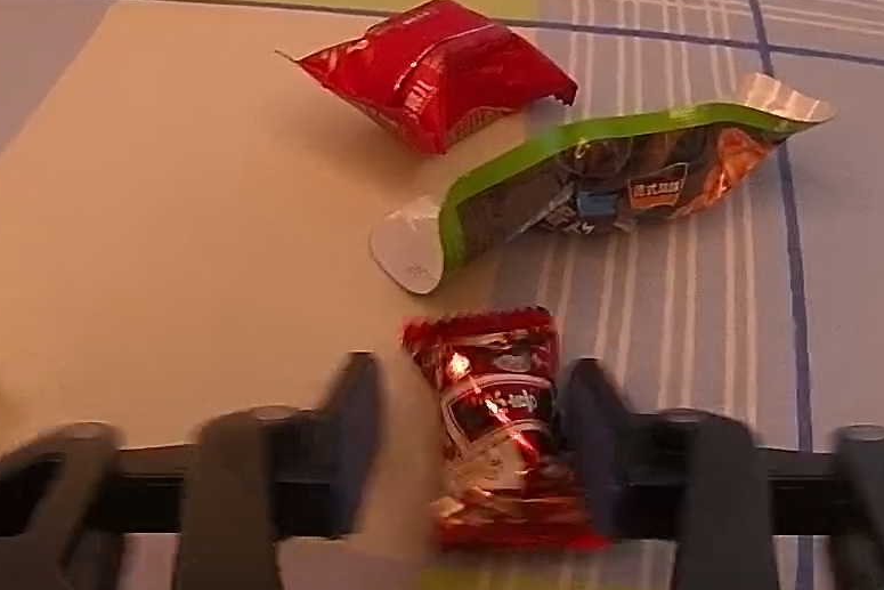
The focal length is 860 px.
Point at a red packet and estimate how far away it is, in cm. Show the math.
Location: (435, 81)
Edge pixels: (410, 10), (459, 139)
Size in pixels = √((459 - 410)² + (139 - 10)²) = 138 px
Real size ≈ 3.6 cm
Distance from the camera = focal length × real size / size in pixels = 860 × 3.6 / 138 = 22.4 cm
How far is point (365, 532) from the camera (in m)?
0.151
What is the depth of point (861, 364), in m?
0.181
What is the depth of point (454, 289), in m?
0.196
